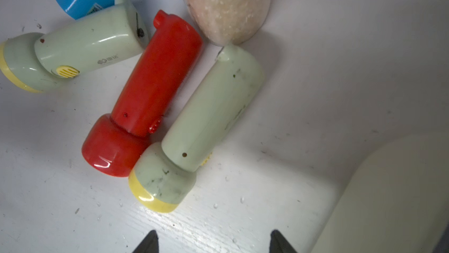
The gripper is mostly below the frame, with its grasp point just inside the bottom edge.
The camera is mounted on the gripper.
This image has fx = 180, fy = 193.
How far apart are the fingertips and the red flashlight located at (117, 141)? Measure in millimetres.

96

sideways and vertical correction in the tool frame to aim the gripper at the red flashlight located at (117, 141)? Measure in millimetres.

74 left / 26 up

